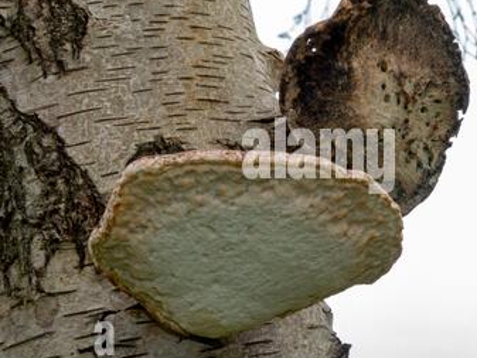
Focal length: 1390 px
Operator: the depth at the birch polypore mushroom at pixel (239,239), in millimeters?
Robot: 773mm
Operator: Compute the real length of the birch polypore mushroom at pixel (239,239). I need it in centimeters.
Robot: 17.5cm
